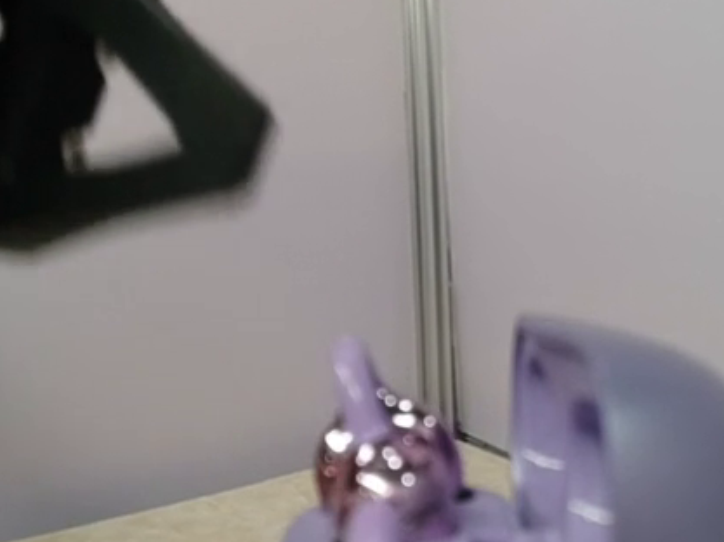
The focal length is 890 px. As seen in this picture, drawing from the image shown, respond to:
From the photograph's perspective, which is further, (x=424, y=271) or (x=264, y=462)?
(x=424, y=271)

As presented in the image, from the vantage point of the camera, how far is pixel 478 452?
917 millimetres

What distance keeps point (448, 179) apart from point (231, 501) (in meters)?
0.42

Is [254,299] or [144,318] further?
[254,299]

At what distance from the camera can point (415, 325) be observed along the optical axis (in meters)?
1.02

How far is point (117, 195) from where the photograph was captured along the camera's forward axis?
137 millimetres

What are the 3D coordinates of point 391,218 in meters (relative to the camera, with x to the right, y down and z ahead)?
(0.033, -0.059, 0.986)

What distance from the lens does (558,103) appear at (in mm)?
823

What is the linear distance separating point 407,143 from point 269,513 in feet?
1.43

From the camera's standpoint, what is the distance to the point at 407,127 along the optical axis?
98.4 centimetres

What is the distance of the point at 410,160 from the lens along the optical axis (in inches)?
38.94

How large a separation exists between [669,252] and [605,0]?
232mm

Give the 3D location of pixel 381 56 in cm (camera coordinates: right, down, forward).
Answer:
(2.1, -23.5, 95.7)

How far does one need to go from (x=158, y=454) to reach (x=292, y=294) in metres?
0.21

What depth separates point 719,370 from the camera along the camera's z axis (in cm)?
69.6

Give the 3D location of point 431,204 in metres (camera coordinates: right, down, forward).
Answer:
(0.078, -0.075, 0.989)

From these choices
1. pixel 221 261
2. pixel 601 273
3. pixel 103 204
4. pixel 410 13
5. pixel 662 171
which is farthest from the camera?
pixel 410 13

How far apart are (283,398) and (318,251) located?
161mm

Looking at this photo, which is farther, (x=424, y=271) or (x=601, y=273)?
(x=424, y=271)

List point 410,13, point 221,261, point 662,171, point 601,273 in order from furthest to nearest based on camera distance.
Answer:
point 410,13
point 221,261
point 601,273
point 662,171

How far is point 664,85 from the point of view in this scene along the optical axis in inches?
28.12

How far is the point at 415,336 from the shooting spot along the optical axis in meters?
1.02

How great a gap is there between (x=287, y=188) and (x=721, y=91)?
44.1 cm
